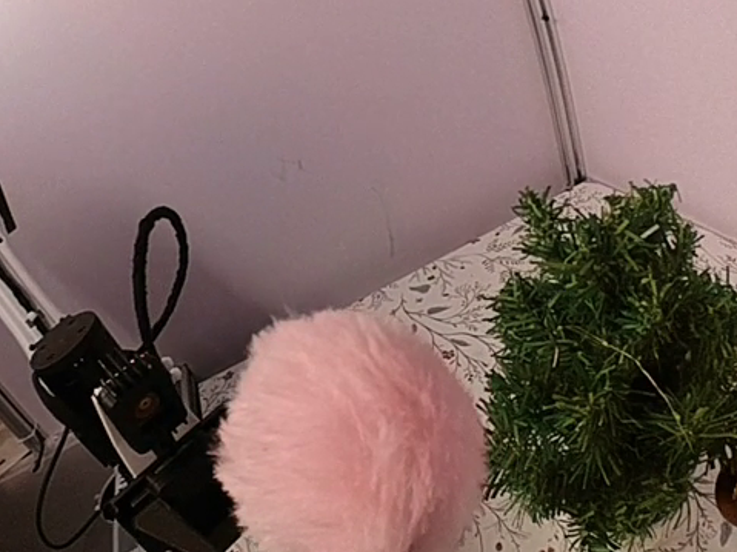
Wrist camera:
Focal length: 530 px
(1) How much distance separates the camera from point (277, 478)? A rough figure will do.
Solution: 8 centimeters
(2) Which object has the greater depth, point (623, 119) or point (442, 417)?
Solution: point (623, 119)
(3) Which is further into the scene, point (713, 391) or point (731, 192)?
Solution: point (731, 192)
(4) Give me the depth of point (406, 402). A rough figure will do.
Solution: 8 centimeters
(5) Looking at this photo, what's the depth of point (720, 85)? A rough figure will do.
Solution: 50 centimeters
